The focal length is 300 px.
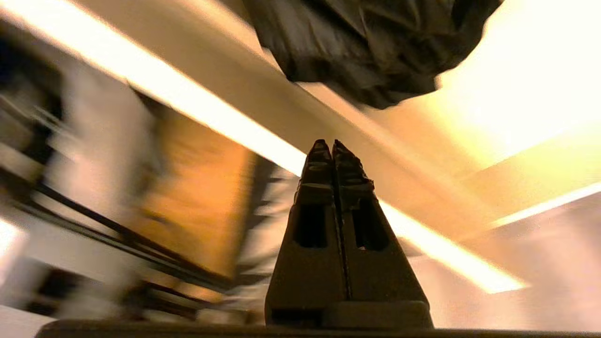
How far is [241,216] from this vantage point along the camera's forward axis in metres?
0.948

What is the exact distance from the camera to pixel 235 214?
943 millimetres

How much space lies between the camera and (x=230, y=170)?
79.7 cm
